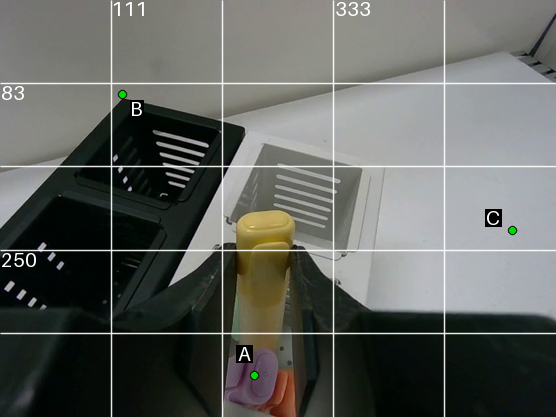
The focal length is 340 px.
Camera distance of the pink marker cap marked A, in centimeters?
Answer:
15.5 cm
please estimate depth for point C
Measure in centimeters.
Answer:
37.6 cm
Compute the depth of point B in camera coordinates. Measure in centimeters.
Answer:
37.6 cm
